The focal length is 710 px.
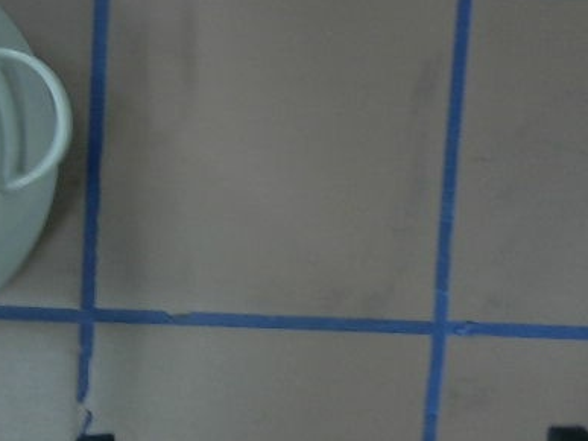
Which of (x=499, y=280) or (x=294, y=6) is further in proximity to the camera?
(x=499, y=280)

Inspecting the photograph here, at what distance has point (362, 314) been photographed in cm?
49.1

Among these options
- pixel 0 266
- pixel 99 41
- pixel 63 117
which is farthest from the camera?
pixel 99 41

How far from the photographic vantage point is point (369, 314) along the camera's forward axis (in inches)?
19.33

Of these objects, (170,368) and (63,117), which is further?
(170,368)

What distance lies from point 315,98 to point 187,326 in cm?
17.8

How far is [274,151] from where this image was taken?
1.553 ft

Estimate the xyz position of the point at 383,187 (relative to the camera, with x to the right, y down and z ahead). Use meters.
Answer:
(0.061, -0.022, 0.481)

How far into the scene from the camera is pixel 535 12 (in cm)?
47.1

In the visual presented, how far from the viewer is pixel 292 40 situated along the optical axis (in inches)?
18.30

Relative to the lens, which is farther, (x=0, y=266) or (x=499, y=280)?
(x=499, y=280)

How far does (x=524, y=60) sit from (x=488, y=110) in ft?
0.135

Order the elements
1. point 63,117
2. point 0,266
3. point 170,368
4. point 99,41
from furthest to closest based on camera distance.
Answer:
point 170,368 > point 99,41 > point 0,266 > point 63,117

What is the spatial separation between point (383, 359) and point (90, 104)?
0.265m

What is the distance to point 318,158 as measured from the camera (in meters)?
0.476

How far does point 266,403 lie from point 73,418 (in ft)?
0.438

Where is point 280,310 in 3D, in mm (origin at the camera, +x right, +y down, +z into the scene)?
(-10, 62, 487)

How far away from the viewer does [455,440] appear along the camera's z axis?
1.659 ft

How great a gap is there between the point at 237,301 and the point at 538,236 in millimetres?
211

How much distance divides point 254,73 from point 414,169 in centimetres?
12.6

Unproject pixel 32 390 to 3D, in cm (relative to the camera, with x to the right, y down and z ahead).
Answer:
(-18.0, 11.6, 48.5)

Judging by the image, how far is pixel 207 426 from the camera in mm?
495

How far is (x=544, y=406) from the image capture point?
0.506 metres
